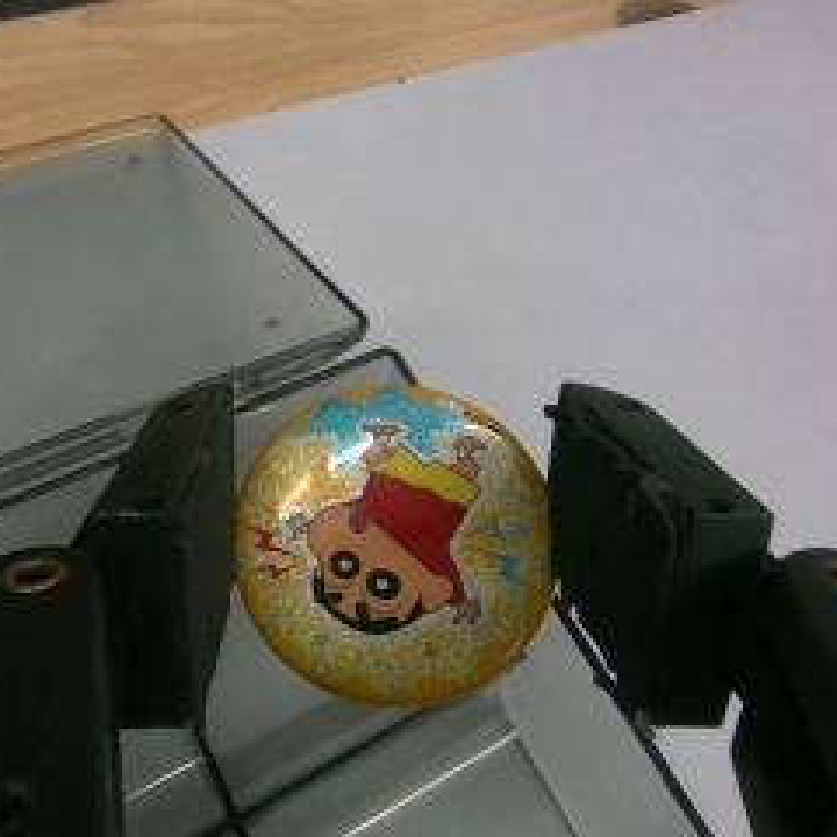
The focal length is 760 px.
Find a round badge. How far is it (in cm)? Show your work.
Pixel: (392, 510)
Endpoints: (379, 387), (404, 707)
Apparent size = √((404 − 379)² + (707 − 387)²) = 321 px
True size ≈ 3.8 cm
Depth = focal length × true size ÷ apparent size = 760 × 3.8 ÷ 321 = 9.0 cm
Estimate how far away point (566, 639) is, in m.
0.172
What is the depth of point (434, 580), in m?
0.086
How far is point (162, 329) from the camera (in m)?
0.197
